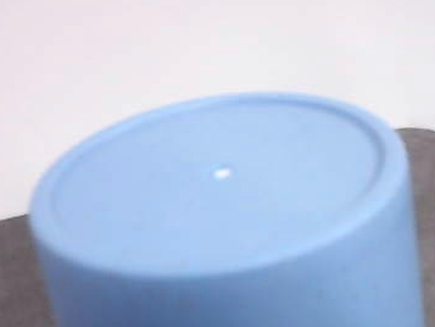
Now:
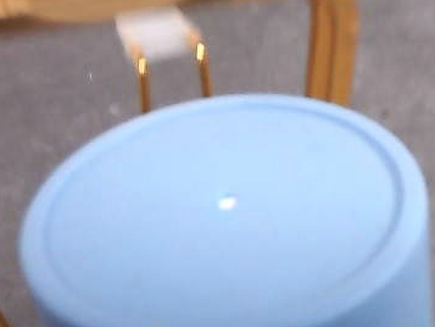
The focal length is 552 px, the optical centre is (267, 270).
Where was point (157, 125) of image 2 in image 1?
moved
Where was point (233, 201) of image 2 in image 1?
moved
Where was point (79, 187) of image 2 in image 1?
moved
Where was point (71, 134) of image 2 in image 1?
hidden
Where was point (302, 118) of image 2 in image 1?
moved
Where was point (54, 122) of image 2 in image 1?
hidden
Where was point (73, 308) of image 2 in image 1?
moved
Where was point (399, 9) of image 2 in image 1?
hidden
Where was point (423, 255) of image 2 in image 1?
moved
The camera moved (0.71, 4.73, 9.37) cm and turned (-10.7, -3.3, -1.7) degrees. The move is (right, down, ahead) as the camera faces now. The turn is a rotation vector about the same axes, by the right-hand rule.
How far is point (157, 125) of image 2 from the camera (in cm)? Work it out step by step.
Same point in image 1: it moved, so can't triangulate
Estimated depth ≈ 9.4 cm
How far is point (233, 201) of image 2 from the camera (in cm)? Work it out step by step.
Same point in image 1: it moved, so can't triangulate
Estimated depth ≈ 8.1 cm
